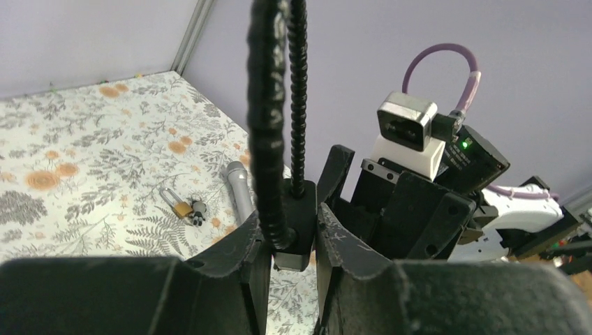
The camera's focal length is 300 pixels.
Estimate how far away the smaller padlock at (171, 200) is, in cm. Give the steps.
Actual size ≈ 7.7 cm
Edges: (159, 190), (188, 215)
Size in the image = √((188 − 159)² + (215 − 190)²) = 38 px
Depth = focal length × actual size / size in the image = 300 × 7.7 / 38 = 60.8 cm
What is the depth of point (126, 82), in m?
0.74
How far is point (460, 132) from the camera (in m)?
0.28
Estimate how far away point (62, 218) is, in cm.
45.3
